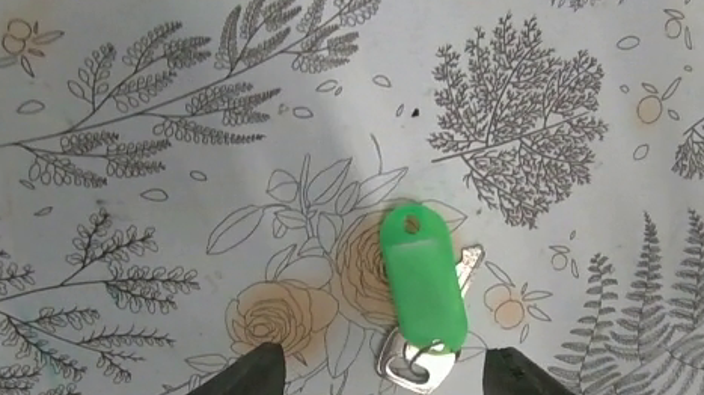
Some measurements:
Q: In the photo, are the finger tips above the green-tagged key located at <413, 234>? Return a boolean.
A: False.
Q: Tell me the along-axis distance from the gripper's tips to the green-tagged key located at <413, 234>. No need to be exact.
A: 4 cm.
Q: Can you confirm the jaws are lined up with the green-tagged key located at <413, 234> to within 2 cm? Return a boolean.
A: True
